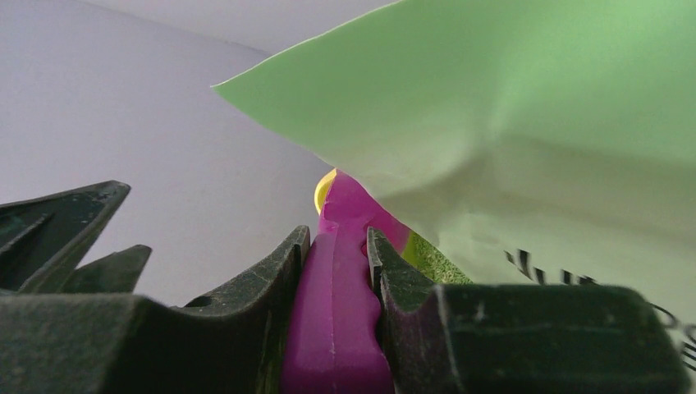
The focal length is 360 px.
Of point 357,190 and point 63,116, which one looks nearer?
point 357,190

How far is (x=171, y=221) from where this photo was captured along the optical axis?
1.907 ft

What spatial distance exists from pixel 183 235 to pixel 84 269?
13.35 inches

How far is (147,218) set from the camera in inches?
22.22

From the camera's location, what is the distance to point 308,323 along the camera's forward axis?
87 mm

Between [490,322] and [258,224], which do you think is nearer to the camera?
[490,322]

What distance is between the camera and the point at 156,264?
21.80 inches

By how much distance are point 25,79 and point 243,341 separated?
69.9cm

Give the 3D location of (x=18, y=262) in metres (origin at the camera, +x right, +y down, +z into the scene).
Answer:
(-0.158, 0.032, 0.166)

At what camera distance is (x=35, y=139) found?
521 mm

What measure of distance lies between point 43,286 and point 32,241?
26 mm

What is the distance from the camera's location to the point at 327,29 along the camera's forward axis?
65.9cm

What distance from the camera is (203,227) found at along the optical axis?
602 millimetres

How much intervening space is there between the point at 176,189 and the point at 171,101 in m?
0.163

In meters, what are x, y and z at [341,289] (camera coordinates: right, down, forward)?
(-0.004, 0.027, 0.103)

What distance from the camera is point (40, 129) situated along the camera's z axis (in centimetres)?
52.8

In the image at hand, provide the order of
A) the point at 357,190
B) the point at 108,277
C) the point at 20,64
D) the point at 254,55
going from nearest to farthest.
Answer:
the point at 357,190 < the point at 108,277 < the point at 20,64 < the point at 254,55

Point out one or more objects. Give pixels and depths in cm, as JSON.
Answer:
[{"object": "scoop handle", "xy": [336, 316], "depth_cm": 8.9}]
